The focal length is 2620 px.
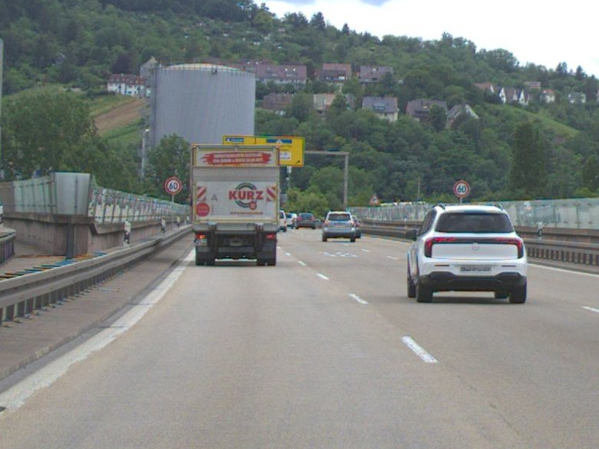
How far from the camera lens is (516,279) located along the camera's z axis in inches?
1699

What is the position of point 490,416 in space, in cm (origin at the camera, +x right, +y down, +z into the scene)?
(142, 142, 1942)

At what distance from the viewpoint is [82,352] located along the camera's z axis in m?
27.6

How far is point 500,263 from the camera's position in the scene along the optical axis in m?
43.1

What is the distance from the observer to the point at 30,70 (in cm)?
2905

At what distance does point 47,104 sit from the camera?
29056 mm

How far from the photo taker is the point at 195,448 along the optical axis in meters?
16.8

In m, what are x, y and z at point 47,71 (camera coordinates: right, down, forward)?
(-2.77, -1.68, 28.94)

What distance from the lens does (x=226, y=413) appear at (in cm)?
1953

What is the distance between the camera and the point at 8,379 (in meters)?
22.6

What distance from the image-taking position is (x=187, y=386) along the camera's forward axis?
22517mm
